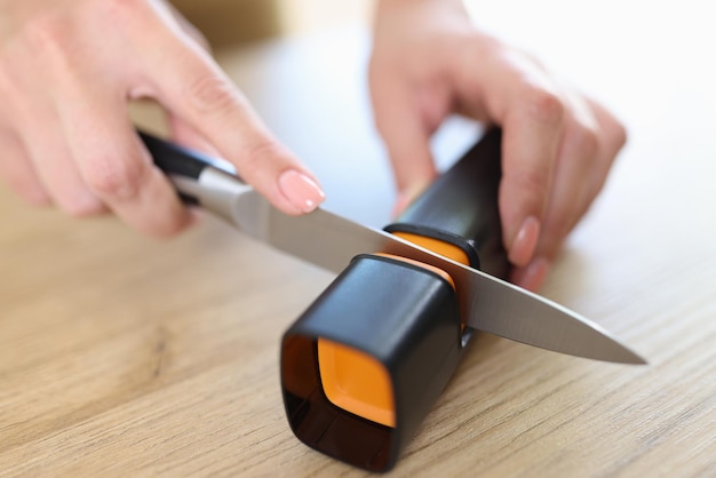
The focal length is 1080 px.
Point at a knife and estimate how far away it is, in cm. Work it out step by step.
Position in the image: (358, 238)
Opposite edges: (138, 132), (643, 361)
Size in pixels = √((643 − 138)² + (361 − 132)²) = 554 px
Real size ≈ 21.1 cm
Distance from the camera = focal length × real size ÷ size in pixels = 1080 × 21.1 ÷ 554 = 41.1 cm
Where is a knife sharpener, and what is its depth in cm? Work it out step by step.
Position in the image: (392, 324)
Opposite edges: (317, 449), (500, 134)
Size in pixels = √((500 − 317)² + (449 − 134)²) = 364 px
Real size ≈ 12.3 cm
Distance from the camera = focal length × real size ÷ size in pixels = 1080 × 12.3 ÷ 364 = 36.5 cm
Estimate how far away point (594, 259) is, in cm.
47.5
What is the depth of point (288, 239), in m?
0.44
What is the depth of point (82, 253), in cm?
50.2
